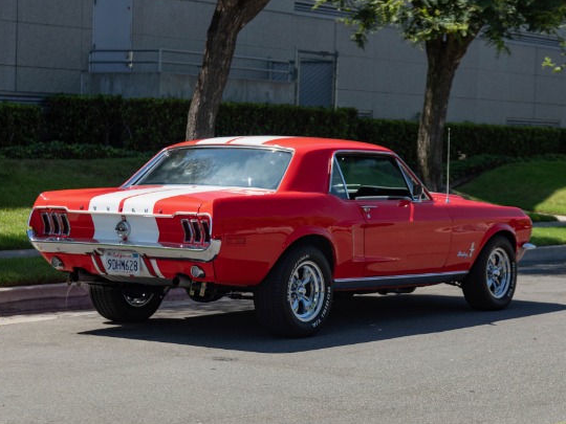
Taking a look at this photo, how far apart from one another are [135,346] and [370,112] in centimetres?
2520

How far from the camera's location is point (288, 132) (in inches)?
1081

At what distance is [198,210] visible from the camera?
874cm

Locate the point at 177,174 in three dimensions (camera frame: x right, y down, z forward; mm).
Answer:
(-927, -332, 10220)

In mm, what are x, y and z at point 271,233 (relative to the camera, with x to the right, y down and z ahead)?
(-86, 173, 9126)

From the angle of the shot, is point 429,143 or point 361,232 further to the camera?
point 429,143

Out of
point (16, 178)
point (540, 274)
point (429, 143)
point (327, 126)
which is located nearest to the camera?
point (540, 274)

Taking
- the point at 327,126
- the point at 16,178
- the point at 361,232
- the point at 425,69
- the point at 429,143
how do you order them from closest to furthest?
the point at 361,232 → the point at 16,178 → the point at 429,143 → the point at 327,126 → the point at 425,69

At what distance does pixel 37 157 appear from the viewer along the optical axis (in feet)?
72.8

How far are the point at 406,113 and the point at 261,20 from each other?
6573mm

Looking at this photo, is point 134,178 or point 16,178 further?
point 16,178

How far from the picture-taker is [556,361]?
348 inches

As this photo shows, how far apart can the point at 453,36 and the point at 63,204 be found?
1265cm

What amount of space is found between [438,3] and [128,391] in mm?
13390

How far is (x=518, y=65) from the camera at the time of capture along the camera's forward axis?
39.3 m

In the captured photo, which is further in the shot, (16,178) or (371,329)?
(16,178)

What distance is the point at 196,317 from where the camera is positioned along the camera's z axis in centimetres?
1097

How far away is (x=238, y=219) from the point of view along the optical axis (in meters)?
8.84

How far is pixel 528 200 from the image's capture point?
2707 centimetres

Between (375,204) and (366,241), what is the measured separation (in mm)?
368

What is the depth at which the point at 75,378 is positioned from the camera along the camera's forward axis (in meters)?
7.82

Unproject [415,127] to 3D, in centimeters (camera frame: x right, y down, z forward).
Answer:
(368, -236, 3224)

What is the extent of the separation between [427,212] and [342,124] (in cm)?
1824
